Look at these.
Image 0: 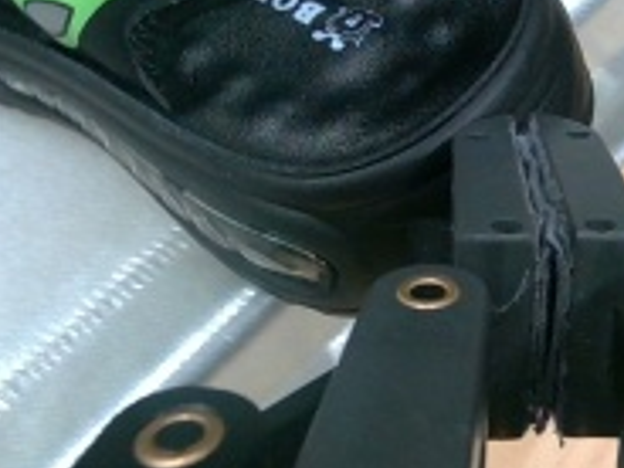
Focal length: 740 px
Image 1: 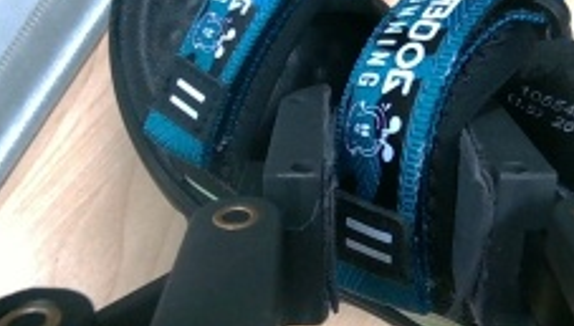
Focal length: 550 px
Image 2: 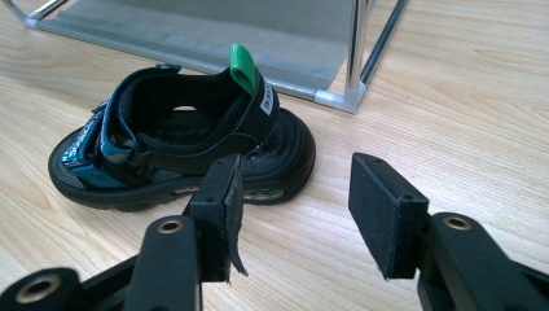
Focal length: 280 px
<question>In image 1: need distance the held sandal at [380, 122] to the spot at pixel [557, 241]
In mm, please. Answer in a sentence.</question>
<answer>That's roughly 36mm.</answer>
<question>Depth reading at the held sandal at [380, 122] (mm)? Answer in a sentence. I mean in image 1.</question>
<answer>That's 95mm.</answer>
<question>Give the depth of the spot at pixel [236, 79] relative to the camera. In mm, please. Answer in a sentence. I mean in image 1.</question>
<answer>It's 113mm away.</answer>
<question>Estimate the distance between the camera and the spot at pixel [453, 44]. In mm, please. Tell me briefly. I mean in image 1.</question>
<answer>Close to 92mm.</answer>
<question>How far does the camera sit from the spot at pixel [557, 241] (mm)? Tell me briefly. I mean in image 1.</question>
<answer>71mm, roughly.</answer>
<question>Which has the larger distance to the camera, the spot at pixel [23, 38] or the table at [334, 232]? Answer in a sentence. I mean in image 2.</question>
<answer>My answer is the spot at pixel [23, 38].</answer>
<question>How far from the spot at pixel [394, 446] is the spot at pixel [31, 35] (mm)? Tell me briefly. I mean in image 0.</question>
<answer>About 115mm, straight-line.</answer>
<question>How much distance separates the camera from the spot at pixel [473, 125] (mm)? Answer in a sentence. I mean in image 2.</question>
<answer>It's 207mm away.</answer>
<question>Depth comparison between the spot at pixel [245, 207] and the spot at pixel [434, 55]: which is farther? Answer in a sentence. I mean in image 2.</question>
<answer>It's the spot at pixel [434, 55].</answer>
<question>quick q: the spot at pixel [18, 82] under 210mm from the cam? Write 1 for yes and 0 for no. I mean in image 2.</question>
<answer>0</answer>
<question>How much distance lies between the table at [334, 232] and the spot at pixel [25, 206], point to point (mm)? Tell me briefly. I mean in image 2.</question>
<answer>~251mm</answer>
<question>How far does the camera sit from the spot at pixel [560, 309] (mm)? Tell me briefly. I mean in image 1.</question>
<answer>Estimated at 74mm.</answer>
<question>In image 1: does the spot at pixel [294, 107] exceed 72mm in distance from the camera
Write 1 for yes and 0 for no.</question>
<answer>1</answer>
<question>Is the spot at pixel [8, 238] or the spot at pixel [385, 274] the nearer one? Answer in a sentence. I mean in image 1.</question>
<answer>The spot at pixel [385, 274] is closer to the camera.</answer>
